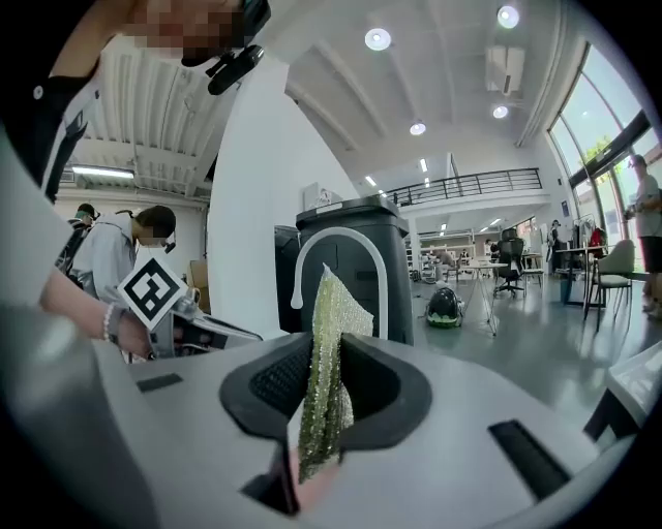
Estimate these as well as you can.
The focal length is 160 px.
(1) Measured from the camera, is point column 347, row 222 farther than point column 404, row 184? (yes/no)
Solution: no
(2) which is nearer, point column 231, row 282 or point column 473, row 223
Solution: point column 231, row 282
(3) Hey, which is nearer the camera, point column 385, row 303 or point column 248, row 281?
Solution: point column 385, row 303
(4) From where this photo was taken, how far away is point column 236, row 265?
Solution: about 54.3 centimetres
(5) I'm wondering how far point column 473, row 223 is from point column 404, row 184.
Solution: about 267.0 centimetres
